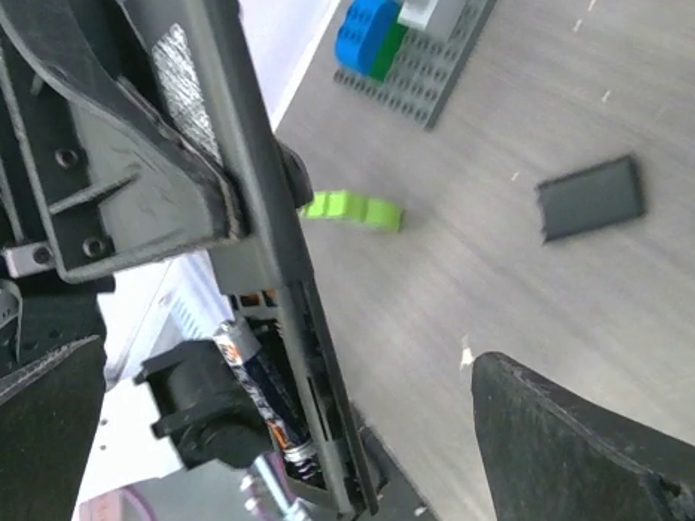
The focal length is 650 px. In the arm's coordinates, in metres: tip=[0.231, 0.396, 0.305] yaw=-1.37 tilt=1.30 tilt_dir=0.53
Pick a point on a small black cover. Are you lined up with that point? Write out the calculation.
Small black cover: pixel (590, 198)
Spot straight below the gripper: (313, 363)
Error right in the image ≈ -0.043 m, after correcting for the viewing angle (in raw pixels, the point is right of the landing spot)
Error up in the image ≈ 0.131 m
Image right, in the arm's axes = (cos(yaw), sin(yaw)) = (cos(-1.37), sin(-1.37)) = (0.199, -0.980)
Image up, in the arm's axes = (-sin(yaw), cos(yaw)) = (0.980, 0.199)
Move = error right × image right + error up × image up = -0.043 × (0.199, -0.980) + 0.131 × (0.980, 0.199) = (0.120, 0.068) m
Goal = tip + move = (0.231, 0.396) + (0.120, 0.068) = (0.351, 0.464) m
Distance to move = √(0.120² + 0.068²) = 0.138 m
Lined up (within 0.02 m)? 0.138 ≥ 0.02, so no
